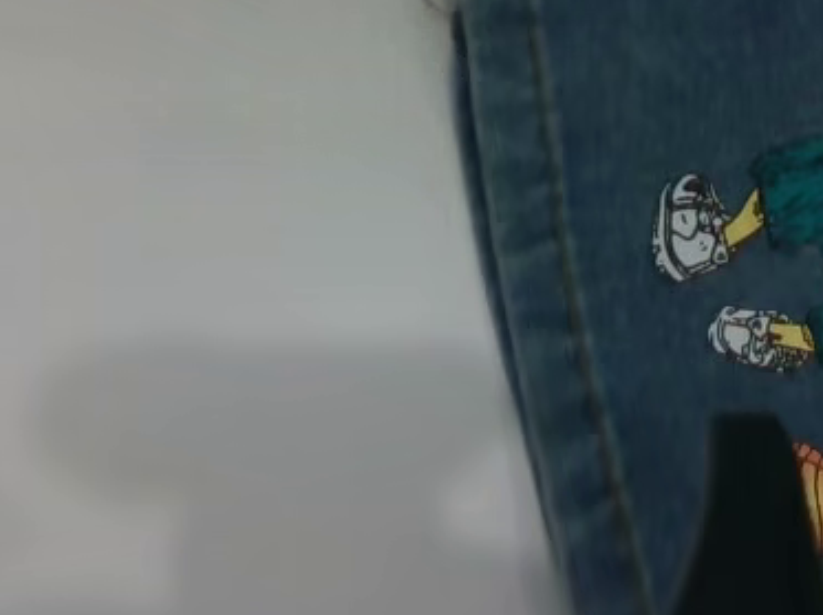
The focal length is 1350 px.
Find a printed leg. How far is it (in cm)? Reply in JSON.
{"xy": [746, 336], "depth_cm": 29.7}
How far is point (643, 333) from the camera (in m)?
0.292
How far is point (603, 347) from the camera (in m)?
0.290
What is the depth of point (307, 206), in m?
0.289
